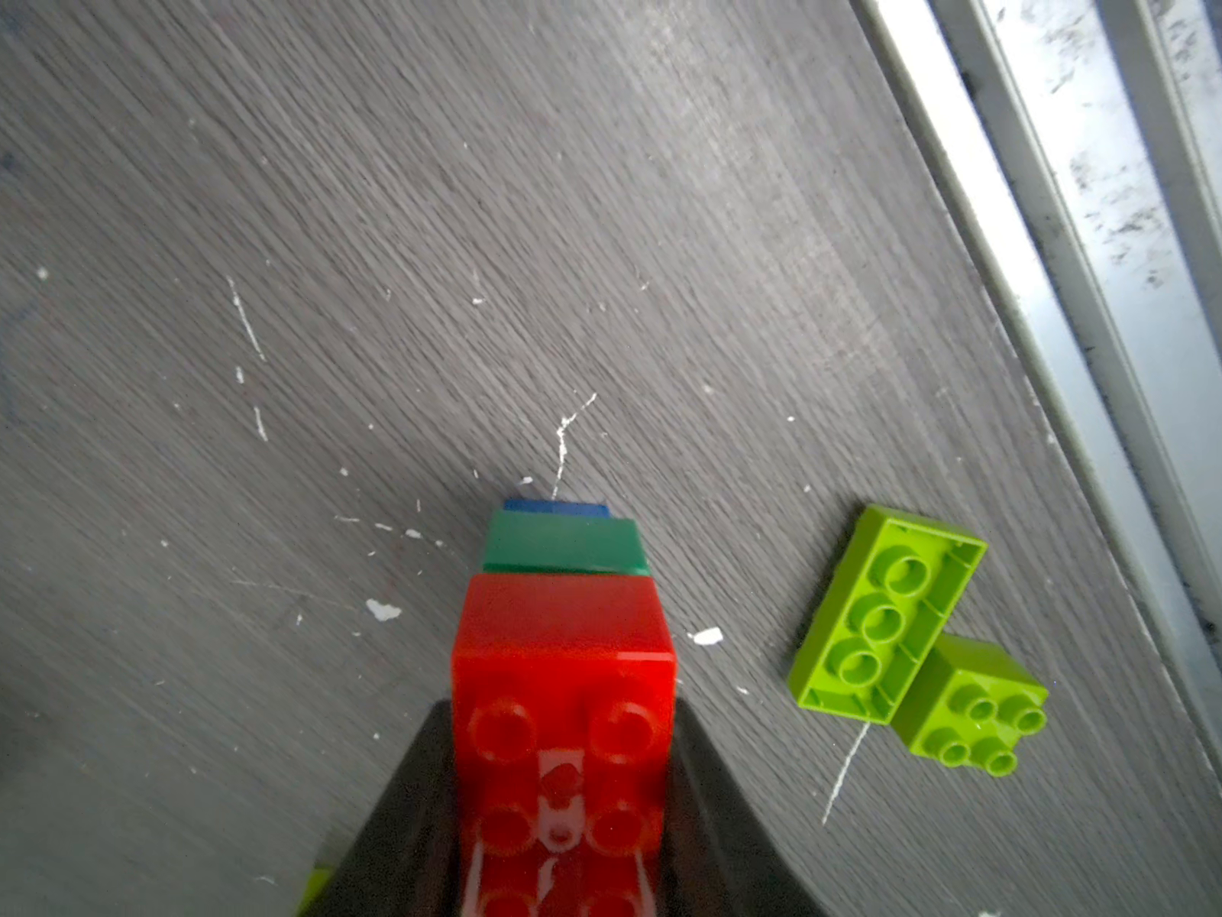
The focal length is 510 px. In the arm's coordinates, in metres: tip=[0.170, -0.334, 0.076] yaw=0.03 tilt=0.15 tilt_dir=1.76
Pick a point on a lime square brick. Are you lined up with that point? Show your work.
Lime square brick: at (972, 704)
Spot straight below the gripper: (550, 731)
Offset right in the picture ≈ 0.123 m
Offset up in the picture ≈ -0.040 m (as if seen from straight overhead; perspective puts the point's pixel above the landing spot)
Picture right, in the arm's axes = (cos(yaw), sin(yaw)) = (cos(0.03), sin(0.03)) = (1.000, 0.030)
Picture up, in the arm's axes = (-sin(yaw), cos(yaw)) = (-0.030, 1.000)
Move = offset right * picture right + offset up * picture up = 0.123 * (1.000, 0.030) + (-0.040) * (-0.030, 1.000) = (0.124, -0.036) m
Goal = tip + move = (0.170, -0.334) + (0.124, -0.036) = (0.294, -0.370) m
Distance to move = sqrt(0.124^2 + (-0.036)^2) = 0.129 m
Lined up (within 0.02 m)? 0.129 >= 0.02, so no
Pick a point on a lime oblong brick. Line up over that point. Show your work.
Lime oblong brick: at (911, 558)
Spot straight below the gripper: (550, 731)
Offset right in the picture ≈ 0.106 m
Offset up in the picture ≈ -0.002 m
Picture right, in the arm's axes = (cos(yaw), sin(yaw)) = (cos(0.03), sin(0.03)) = (1.000, 0.030)
Picture up, in the arm's axes = (-sin(yaw), cos(yaw)) = (-0.030, 1.000)
Move = offset right * picture right + offset up * picture up = 0.106 * (1.000, 0.030) + (-0.002) * (-0.030, 1.000) = (0.106, 0.001) m
Goal = tip + move = (0.170, -0.334) + (0.106, 0.001) = (0.276, -0.333) m
Distance to move = sqrt(0.106^2 + 0.001^2) = 0.106 m
Lined up before the move (within 0.02 m)? 0.106 >= 0.02, so no
